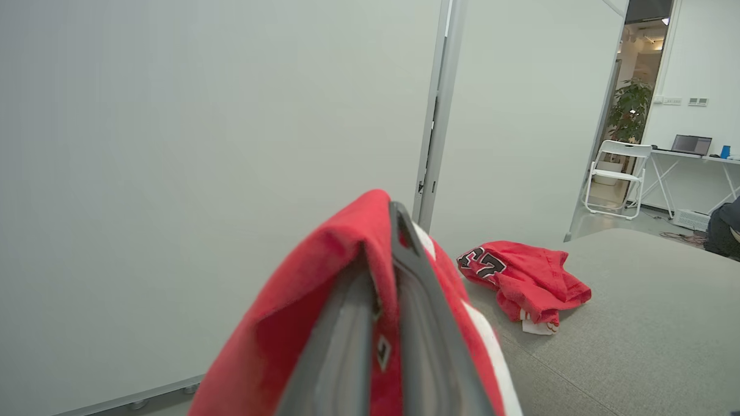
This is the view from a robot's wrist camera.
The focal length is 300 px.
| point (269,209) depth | 63.7 cm. |
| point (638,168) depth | 322.4 cm. |
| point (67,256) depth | 47.6 cm. |
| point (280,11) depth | 52.2 cm. |
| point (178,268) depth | 57.5 cm. |
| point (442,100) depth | 81.3 cm. |
